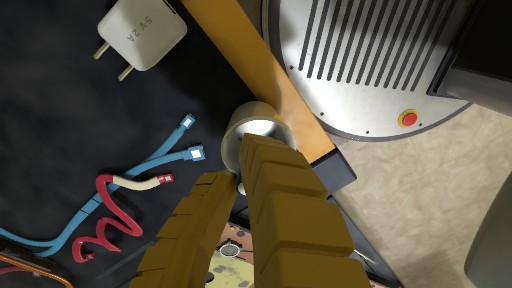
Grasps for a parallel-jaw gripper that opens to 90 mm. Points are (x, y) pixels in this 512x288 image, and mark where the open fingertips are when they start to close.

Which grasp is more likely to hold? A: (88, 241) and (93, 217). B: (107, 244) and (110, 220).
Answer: B

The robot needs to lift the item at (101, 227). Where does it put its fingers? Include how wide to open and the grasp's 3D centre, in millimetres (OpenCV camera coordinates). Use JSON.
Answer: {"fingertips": [[81, 215], [140, 249]], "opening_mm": 72, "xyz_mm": [-155, 97, 250]}

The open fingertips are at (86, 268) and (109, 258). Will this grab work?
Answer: No

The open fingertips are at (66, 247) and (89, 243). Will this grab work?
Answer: Yes

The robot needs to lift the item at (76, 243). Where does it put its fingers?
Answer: [[69, 253], [95, 245]]

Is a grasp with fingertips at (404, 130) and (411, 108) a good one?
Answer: Yes

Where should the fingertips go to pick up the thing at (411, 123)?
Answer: [[396, 121], [421, 116]]

